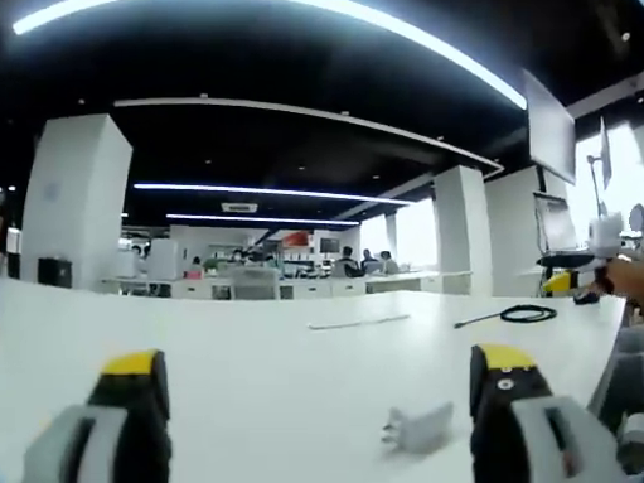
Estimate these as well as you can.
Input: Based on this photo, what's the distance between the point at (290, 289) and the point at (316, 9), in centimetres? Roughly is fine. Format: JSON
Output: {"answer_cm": 272}
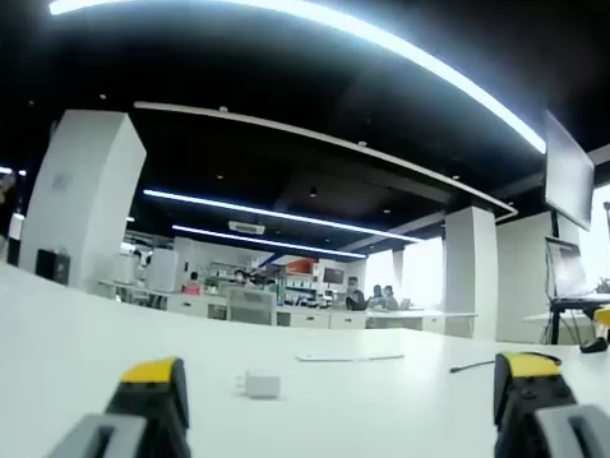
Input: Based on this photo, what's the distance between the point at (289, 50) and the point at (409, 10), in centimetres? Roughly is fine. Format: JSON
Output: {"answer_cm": 114}
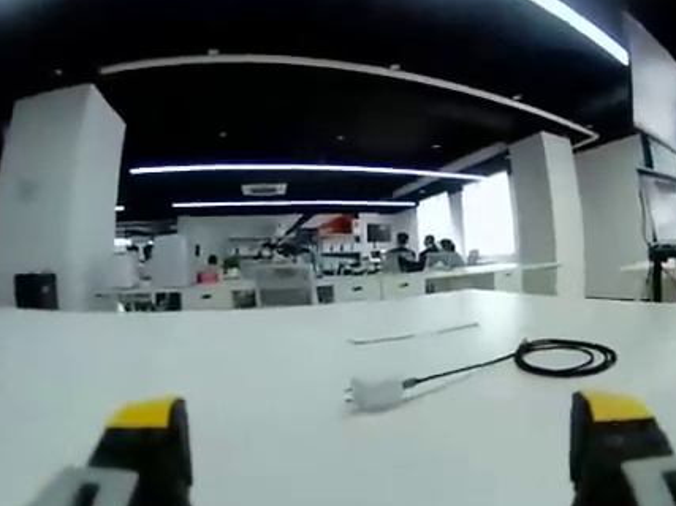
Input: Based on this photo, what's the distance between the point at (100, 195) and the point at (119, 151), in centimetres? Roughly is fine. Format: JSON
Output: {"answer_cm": 68}
